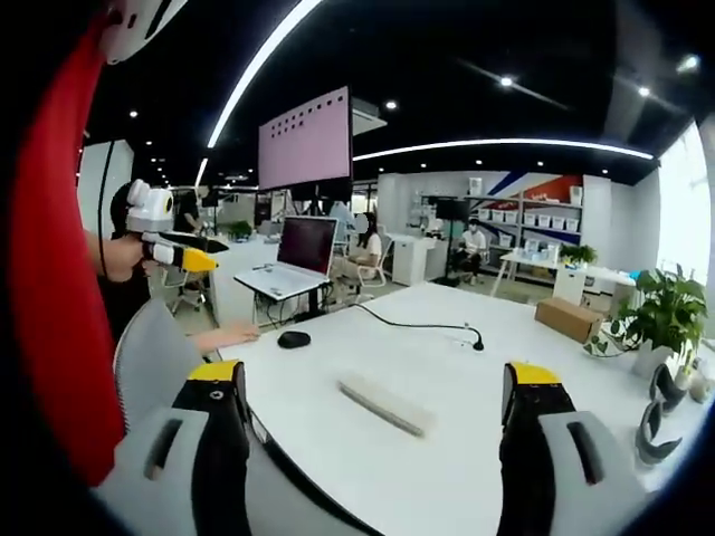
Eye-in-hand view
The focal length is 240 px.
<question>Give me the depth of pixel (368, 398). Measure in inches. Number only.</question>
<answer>17.1</answer>
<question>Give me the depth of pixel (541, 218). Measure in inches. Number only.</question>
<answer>174.6</answer>
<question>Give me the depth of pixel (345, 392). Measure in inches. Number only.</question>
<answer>18.2</answer>
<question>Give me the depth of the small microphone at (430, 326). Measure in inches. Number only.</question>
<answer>31.0</answer>
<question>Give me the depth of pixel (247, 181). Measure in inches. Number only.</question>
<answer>190.6</answer>
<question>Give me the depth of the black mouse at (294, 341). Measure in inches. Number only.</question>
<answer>24.8</answer>
